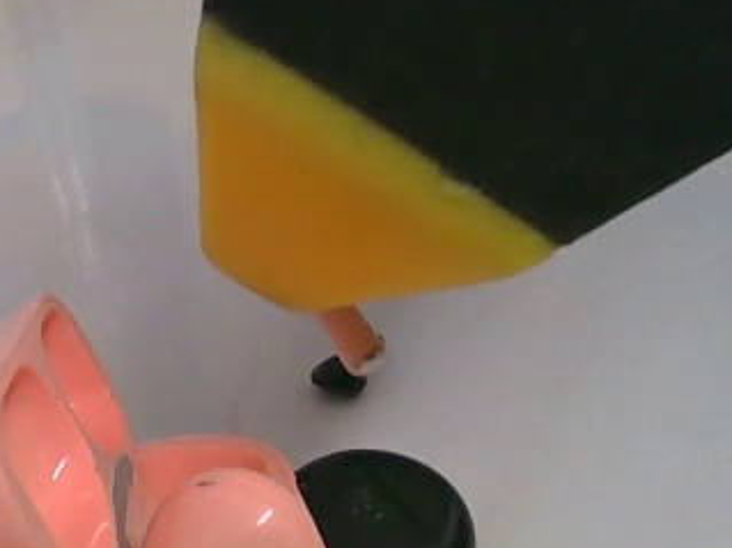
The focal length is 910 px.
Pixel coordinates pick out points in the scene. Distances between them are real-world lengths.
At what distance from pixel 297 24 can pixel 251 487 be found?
3.7 cm

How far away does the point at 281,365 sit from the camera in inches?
11.28

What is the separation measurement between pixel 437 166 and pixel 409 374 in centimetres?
21.1

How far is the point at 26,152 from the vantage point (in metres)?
0.429

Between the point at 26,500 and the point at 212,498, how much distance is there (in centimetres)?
1.6

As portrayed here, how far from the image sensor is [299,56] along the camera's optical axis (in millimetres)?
73

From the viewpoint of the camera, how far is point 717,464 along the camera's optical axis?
0.828ft

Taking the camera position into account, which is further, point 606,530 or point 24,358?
point 606,530

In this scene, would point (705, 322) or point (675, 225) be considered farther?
point (675, 225)

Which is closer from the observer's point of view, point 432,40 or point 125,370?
point 432,40

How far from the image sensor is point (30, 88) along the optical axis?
507 mm

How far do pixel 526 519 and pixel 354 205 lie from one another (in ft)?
0.564

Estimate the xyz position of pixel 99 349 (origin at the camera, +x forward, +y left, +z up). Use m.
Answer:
(0.292, 0.089, -0.025)

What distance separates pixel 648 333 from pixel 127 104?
303mm

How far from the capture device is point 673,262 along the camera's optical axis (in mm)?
340

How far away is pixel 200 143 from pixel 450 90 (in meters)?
0.024

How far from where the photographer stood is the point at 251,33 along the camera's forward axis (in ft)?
0.239

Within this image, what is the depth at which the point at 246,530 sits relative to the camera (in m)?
0.067

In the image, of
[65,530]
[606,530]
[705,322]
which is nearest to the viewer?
[65,530]

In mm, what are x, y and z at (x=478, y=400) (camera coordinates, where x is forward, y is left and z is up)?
(274, -33, -38)

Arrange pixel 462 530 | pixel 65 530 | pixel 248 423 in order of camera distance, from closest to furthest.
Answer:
pixel 65 530 → pixel 462 530 → pixel 248 423

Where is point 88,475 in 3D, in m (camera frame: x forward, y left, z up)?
(0.078, 0.025, -0.018)

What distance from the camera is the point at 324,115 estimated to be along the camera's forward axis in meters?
0.076
